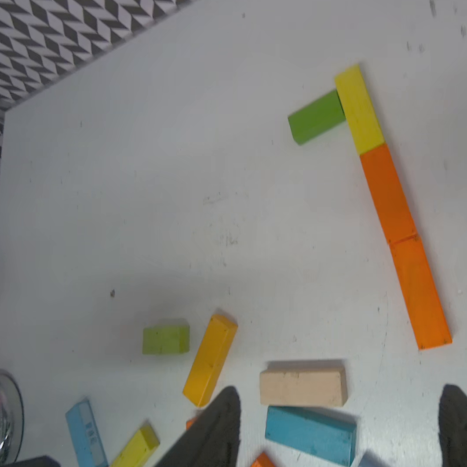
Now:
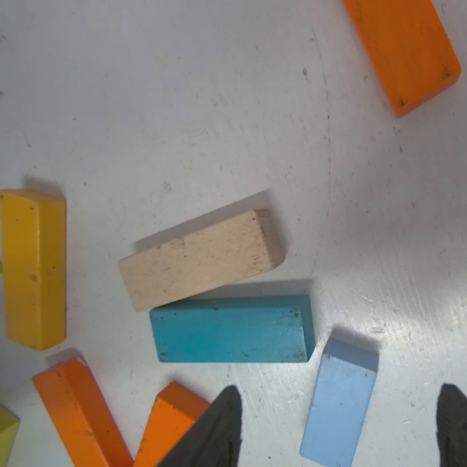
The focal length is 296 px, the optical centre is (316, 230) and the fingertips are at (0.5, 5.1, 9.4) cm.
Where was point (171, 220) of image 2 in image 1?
[291, 357]
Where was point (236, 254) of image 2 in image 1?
[325, 392]
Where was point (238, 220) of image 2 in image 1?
[330, 375]
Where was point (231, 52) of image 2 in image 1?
[344, 287]
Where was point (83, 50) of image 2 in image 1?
[272, 260]
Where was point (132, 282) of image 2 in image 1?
[264, 386]
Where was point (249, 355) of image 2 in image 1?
[316, 452]
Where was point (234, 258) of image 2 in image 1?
[323, 393]
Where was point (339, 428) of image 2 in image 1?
out of view
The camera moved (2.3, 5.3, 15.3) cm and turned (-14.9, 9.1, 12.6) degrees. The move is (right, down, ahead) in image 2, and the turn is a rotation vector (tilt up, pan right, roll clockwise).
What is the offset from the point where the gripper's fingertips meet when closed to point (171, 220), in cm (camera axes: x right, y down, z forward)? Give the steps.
Match in image 1: (291, 357)
Lens distortion: small
With the camera's turn undone = (291, 357) rotated by (14.9, -9.1, -12.6) degrees = (265, 282)
Parallax in x = 265 - 171 = 94 px
Pixels from centre = 265 - 316 = -51 px
Depth = (focal length × move right - pixels from centre × move ahead) / parallax = (296 × 2.3 - (-51) × 15.3) / 94 = (680.8 - (-780.3)) / 94 = 1461.1 / 94 = 15.5 cm
Right of the camera = (x - centre x) × depth / focal length = (171 - 316) × 15.5 / 296 = -7.6 cm
Down from the camera = (y - centre y) × depth / focal length = (220 - 230) × 15.5 / 296 = -0.5 cm
Offset = (right, down, depth) - fingertips = (-7.6, -0.5, 15.5) - (0.5, 5.1, 9.4) = (-8.1, -5.6, 6.1) cm
Between the fingers? no
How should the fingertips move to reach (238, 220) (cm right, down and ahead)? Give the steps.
Match in image 1: (330, 375)
Lens distortion: small, but non-square pixels can throw off triangulation
Estimated depth ≈ 14.0 cm
Right of the camera = (x - centre x) × depth / focal length = (238 - 316) × 14.0 / 296 = -3.7 cm
Down from the camera = (y - centre y) × depth / focal length = (220 - 230) × 14.0 / 296 = -0.5 cm
Offset = (right, down, depth) - fingertips = (-3.7, -0.5, 14.0) - (0.5, 5.1, 9.4) = (-4.2, -5.6, 4.6) cm
Between the fingers? no
